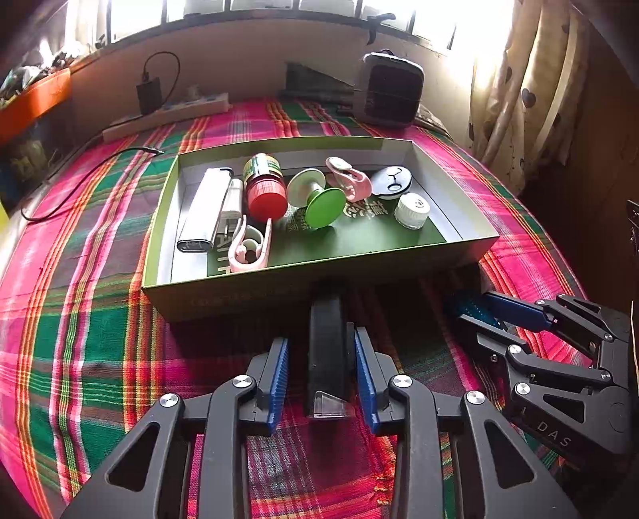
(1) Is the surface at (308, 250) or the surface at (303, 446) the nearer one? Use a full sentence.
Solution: Between the surface at (303, 446) and the surface at (308, 250), the nearer to the camera turns out to be the surface at (303, 446).
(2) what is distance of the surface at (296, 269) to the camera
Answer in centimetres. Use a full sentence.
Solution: The picture puts the surface at (296, 269) at a depth of 11.5 centimeters.
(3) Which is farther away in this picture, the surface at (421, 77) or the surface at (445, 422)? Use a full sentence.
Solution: Between the surface at (421, 77) and the surface at (445, 422), the greater distance from the camera belongs to the surface at (421, 77).
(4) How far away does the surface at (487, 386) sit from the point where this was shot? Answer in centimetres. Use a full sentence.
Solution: From where the picture was taken, the surface at (487, 386) is about 11.9 centimeters away.
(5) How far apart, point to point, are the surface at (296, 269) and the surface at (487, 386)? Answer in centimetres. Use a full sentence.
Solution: The actual distance between the surface at (296, 269) and the surface at (487, 386) is close to 14.1 centimeters.
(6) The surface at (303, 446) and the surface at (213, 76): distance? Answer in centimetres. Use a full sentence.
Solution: Taking depth into account, the surface at (303, 446) and the surface at (213, 76) are 59.3 centimeters apart.
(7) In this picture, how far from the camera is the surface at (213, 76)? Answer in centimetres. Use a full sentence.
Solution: Along the camera's viewing axis, the surface at (213, 76) is 35.6 centimeters out.
